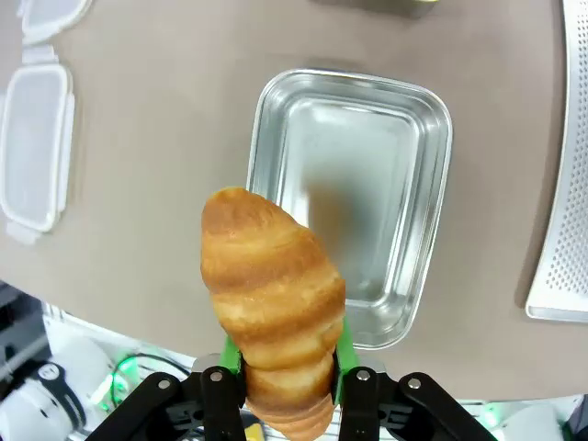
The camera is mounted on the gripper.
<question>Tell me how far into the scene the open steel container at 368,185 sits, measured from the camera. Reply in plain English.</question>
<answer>The open steel container at 368,185 has a depth from the camera of 25.8 cm.</answer>
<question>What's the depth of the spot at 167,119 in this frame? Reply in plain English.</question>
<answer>The distance from the camera to the spot at 167,119 is 27.0 cm.</answer>
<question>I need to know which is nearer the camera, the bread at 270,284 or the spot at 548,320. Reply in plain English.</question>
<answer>Depth-wise, of the bread at 270,284 and the spot at 548,320, the nearer is the bread at 270,284.</answer>
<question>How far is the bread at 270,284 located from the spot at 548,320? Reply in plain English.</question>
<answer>distance from the bread at 270,284 to the spot at 548,320 is roughly 31.1 cm</answer>
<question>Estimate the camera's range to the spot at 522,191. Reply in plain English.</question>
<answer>The distance between the camera and the spot at 522,191 comes out to 24.1 cm.</answer>
